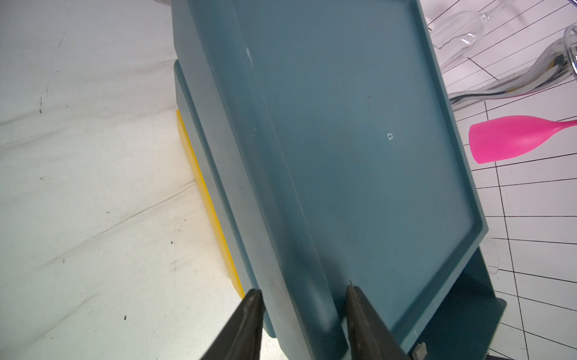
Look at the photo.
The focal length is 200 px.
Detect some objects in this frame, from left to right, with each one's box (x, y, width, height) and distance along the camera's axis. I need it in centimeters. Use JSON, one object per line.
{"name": "clear wine glass", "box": [430, 0, 84, 71], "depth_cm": 32.1}
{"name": "pink plastic wine glass", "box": [469, 116, 108, 48], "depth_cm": 37.0}

